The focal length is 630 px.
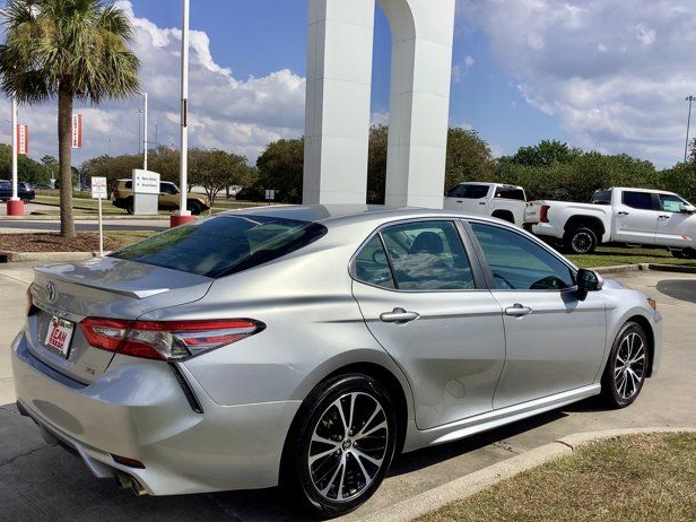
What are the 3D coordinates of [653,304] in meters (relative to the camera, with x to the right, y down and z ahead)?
(2.62, 0.37, 5.38)

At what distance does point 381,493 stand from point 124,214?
33222mm

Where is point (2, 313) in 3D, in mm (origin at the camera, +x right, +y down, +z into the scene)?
(-4297, 654, 7784)

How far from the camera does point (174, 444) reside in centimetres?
268

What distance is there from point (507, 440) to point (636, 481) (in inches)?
37.1

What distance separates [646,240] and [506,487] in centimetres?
1652

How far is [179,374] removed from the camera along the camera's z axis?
268 cm

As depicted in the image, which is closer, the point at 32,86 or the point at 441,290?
the point at 441,290

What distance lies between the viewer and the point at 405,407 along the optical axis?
3415 millimetres

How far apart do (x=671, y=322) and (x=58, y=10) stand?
45.9ft

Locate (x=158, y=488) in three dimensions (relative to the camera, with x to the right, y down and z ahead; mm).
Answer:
(-813, 977, 2684)

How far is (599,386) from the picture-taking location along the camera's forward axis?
4.78 m

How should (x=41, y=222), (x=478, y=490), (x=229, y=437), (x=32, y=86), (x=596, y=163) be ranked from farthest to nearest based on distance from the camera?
(x=596, y=163) > (x=41, y=222) > (x=32, y=86) > (x=478, y=490) > (x=229, y=437)

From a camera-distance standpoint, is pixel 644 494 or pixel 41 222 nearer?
pixel 644 494

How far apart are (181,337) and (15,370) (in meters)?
1.31

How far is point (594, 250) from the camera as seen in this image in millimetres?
19077

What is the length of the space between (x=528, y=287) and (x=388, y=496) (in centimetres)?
169

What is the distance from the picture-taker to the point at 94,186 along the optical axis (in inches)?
521

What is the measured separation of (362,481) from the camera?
130 inches

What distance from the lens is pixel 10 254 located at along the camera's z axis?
12.1 meters

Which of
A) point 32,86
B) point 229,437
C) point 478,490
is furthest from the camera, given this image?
point 32,86

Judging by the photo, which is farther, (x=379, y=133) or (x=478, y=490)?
(x=379, y=133)

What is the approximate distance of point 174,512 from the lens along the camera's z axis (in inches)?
128
